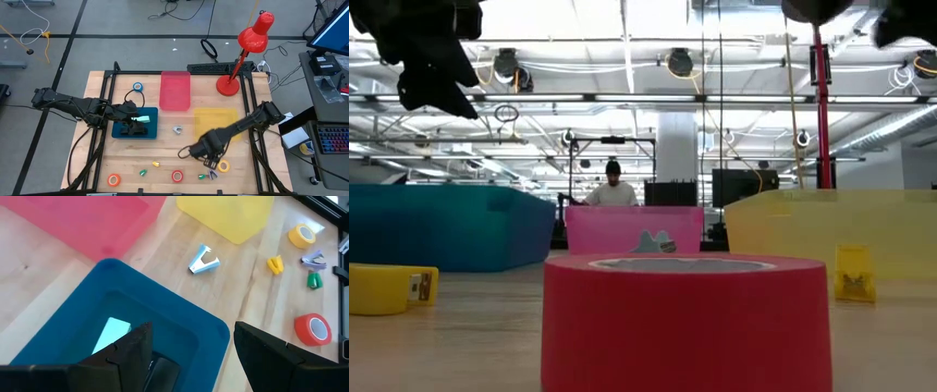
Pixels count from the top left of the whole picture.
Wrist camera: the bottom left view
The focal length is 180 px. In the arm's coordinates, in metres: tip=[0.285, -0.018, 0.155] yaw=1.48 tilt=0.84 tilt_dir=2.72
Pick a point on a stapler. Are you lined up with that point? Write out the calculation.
Stapler: pixel (111, 332)
Where the gripper would land if it went straight down: (145, 354)
Offset right in the picture ≈ -0.048 m
Offset up in the picture ≈ 0.019 m
Picture right, in the arm's axes = (cos(yaw), sin(yaw)) = (cos(1.48), sin(1.48)) = (0.091, 0.996)
Picture up, in the arm's axes = (-sin(yaw), cos(yaw)) = (-0.996, 0.091)
Move = offset right · picture right + offset up · picture up = -0.048 · (0.091, 0.996) + 0.019 · (-0.996, 0.091) = (-0.023, -0.046) m
New position = tip + move = (0.285, -0.018) + (-0.023, -0.046) = (0.262, -0.064) m
Length of the move = √((-0.023)² + (-0.046)²) = 0.051 m
Lined up (within 0.02 m)? 0.051 ≥ 0.02, so no
